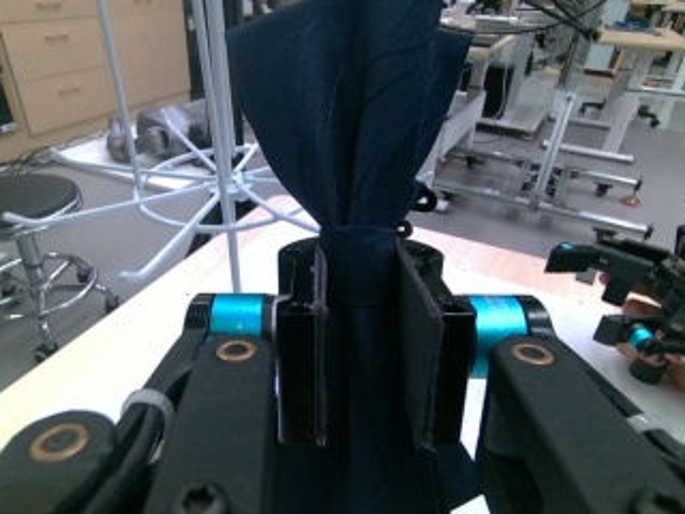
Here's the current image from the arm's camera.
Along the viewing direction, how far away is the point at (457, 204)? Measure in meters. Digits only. 2.261
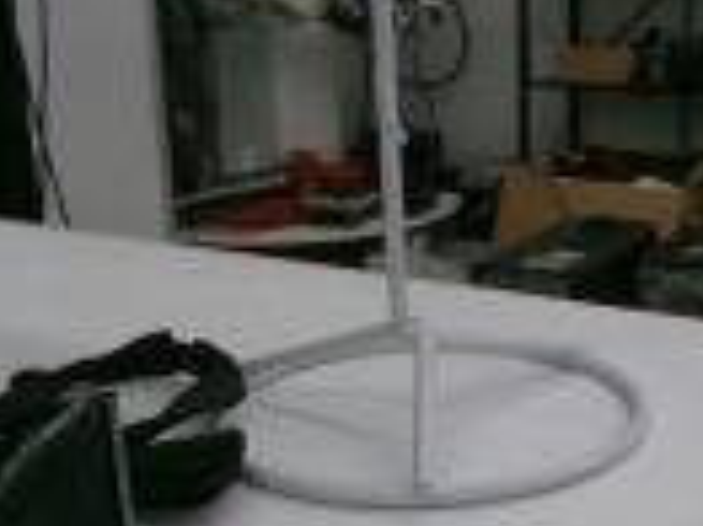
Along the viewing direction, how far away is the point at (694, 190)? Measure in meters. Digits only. 2.536
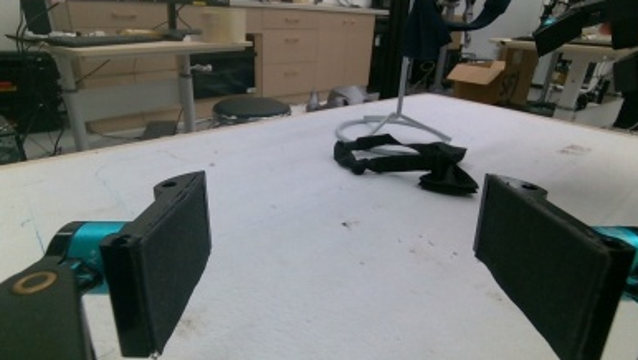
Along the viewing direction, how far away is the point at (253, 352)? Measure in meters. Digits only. 0.157
